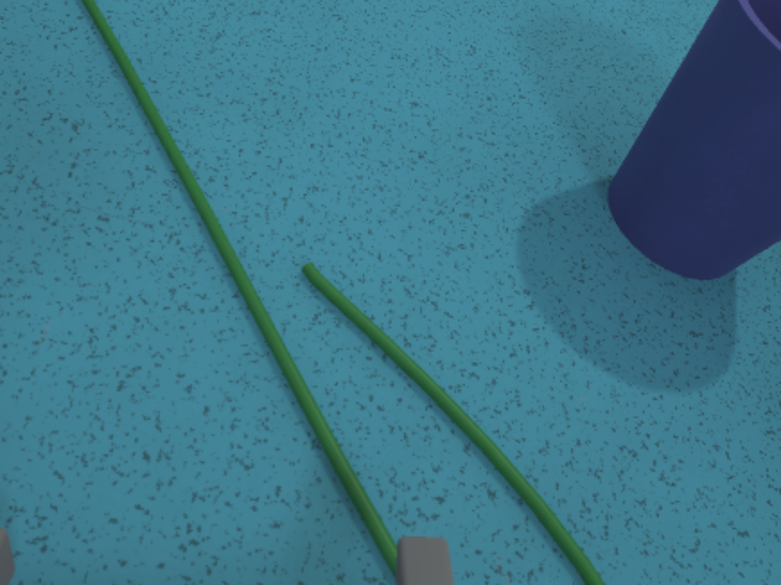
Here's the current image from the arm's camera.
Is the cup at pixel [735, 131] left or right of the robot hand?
Right for the cup at pixel [735, 131].
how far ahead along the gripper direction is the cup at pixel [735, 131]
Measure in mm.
Around 94 mm to go.
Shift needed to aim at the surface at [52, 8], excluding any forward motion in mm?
Adjust 67 mm to the left and 63 mm up.
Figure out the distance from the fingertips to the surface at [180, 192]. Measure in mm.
It measures 97 mm.
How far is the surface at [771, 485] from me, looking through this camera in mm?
196 mm or so.
